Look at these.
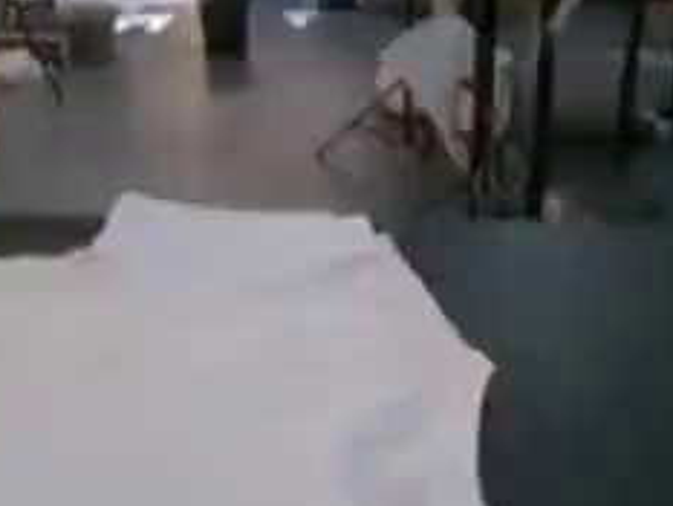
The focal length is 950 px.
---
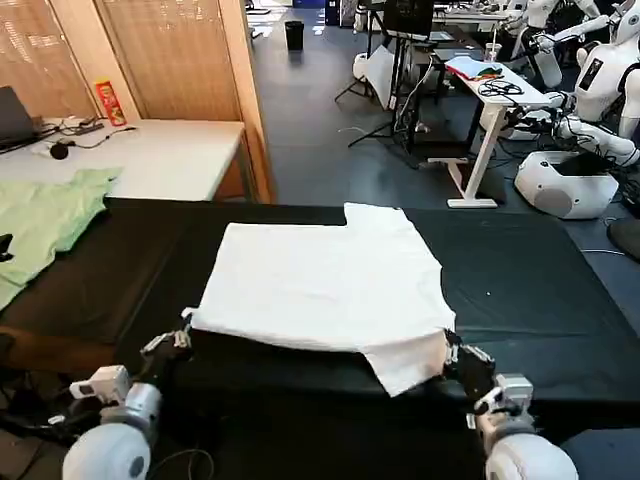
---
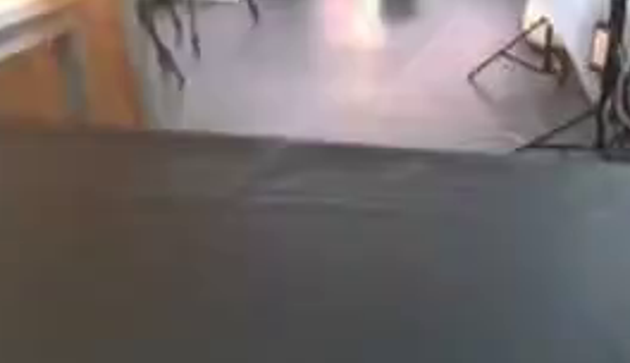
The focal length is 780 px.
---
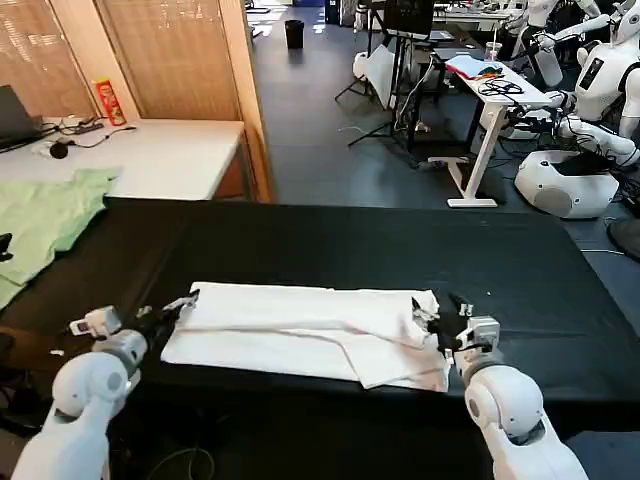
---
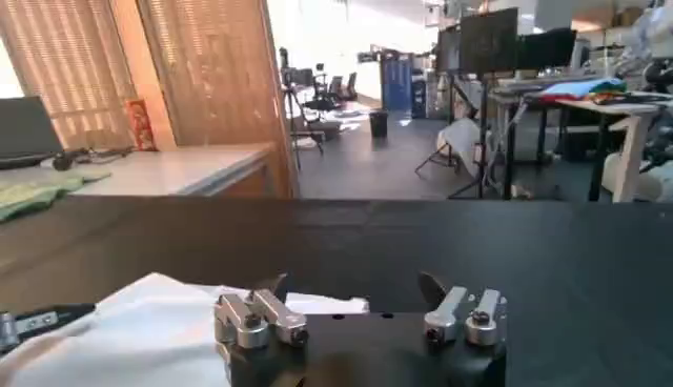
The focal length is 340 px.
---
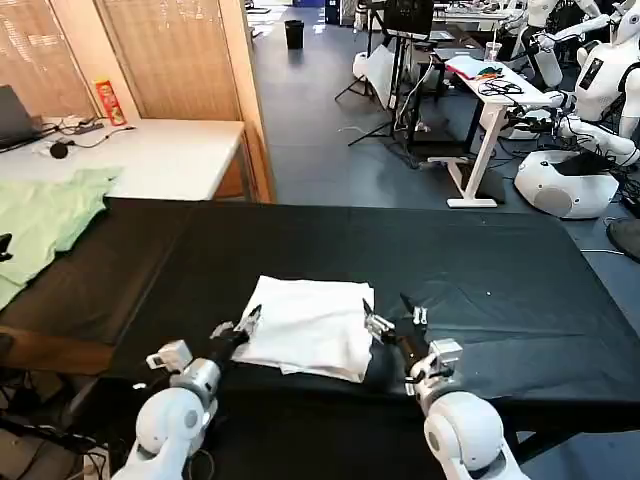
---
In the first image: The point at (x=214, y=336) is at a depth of 51.4 cm.
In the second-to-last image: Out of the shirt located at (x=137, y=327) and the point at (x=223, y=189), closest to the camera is the shirt located at (x=137, y=327).
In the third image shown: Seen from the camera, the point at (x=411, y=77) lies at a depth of 347.9 cm.
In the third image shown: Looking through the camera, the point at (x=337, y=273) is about 42.7 cm away.
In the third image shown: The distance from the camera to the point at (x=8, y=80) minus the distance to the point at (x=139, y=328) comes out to 83.6 cm.
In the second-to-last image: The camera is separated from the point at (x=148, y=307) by 34.4 cm.
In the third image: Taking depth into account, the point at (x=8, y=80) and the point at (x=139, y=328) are 93.2 cm apart.
